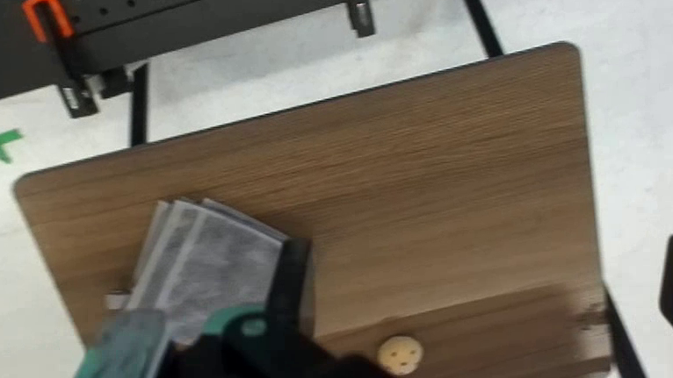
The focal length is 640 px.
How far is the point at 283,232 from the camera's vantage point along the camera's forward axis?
739mm

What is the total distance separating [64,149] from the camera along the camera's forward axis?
1456 mm

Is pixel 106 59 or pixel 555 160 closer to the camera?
pixel 106 59

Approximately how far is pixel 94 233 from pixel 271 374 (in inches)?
27.09

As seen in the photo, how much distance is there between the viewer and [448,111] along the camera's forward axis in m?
0.686

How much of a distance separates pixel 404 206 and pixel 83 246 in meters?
0.363

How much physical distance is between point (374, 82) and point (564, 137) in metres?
0.757

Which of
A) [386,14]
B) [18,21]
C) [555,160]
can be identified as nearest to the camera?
[18,21]

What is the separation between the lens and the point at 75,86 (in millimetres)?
581

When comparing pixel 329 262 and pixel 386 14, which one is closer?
pixel 329 262

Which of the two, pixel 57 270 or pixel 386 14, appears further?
pixel 386 14

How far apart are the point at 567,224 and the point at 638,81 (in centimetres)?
88.5

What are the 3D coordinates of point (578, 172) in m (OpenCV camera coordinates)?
(0.274, -0.019, 0.712)

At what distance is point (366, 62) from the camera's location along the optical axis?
140.1 centimetres

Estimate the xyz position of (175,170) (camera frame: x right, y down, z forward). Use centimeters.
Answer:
(-17.3, -2.0, 71.2)

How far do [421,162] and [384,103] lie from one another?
0.258 ft

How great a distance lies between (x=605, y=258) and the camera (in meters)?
1.616

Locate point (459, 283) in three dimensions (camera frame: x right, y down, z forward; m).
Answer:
(0.148, 0.114, 0.765)

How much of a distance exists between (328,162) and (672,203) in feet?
3.969

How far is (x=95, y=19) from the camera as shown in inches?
23.33

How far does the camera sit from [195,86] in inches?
55.87

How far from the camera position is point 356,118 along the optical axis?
2.263 feet

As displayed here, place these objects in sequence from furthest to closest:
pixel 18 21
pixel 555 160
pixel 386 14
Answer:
pixel 386 14
pixel 555 160
pixel 18 21
